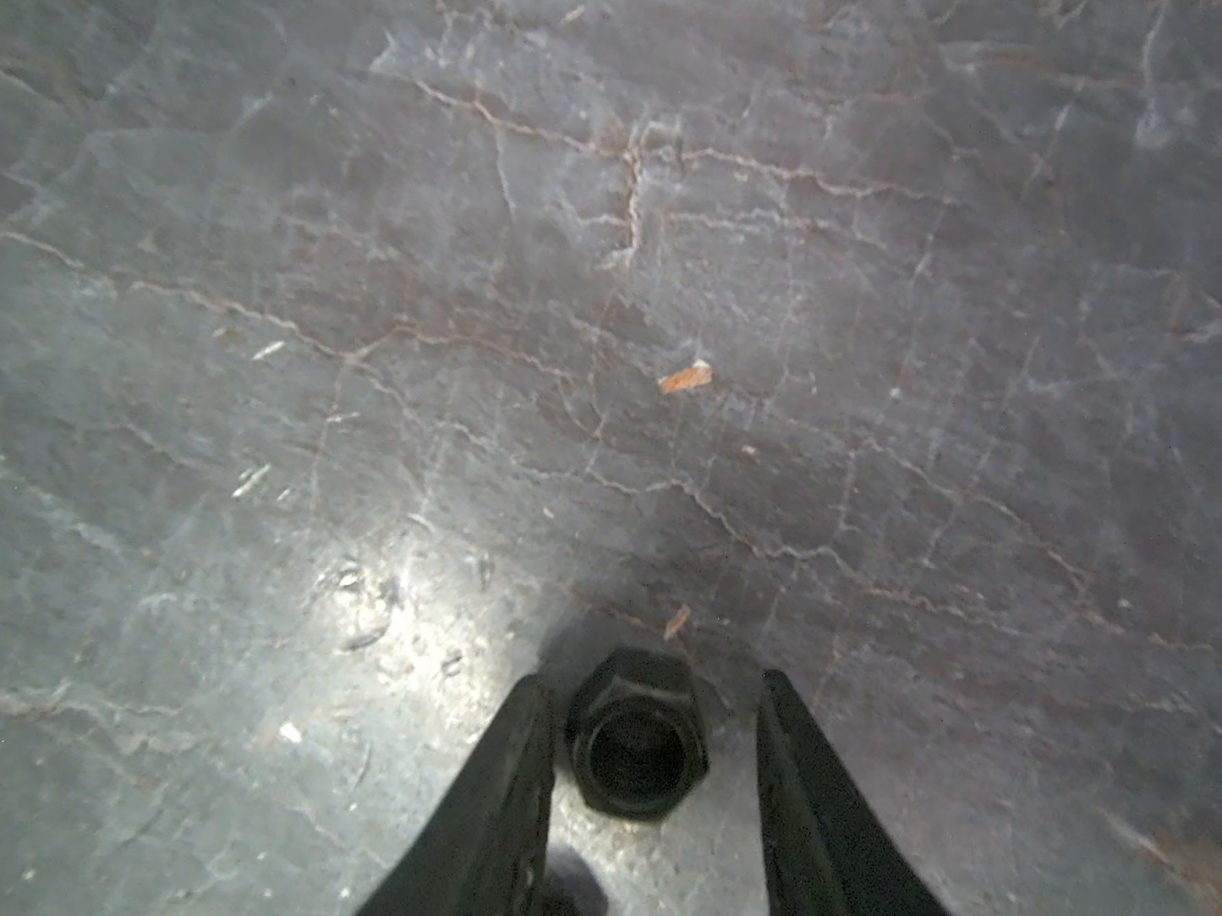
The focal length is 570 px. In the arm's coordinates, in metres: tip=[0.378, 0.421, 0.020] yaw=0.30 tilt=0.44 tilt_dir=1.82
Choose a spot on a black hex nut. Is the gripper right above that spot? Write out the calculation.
Black hex nut: pixel (638, 735)
Where the gripper would land: (660, 720)
Offset right in the image ≈ -0.004 m
Offset up in the image ≈ -0.002 m
Image right, in the arm's axes = (cos(yaw), sin(yaw)) = (cos(0.30), sin(0.30)) = (0.955, 0.296)
Image up, in the arm's axes = (-sin(yaw), cos(yaw)) = (-0.296, 0.955)
Move = offset right × image right + offset up × image up = -0.004 × (0.955, 0.296) + (-0.002) × (-0.296, 0.955) = (-0.003, -0.003) m
Goal = tip + move = (0.378, 0.421) + (-0.003, -0.003) = (0.375, 0.418) m
Distance to move = √((-0.003)² + (-0.003)²) = 0.004 m
Lined up (within 0.02 m)? 0.004 < 0.02, so yes
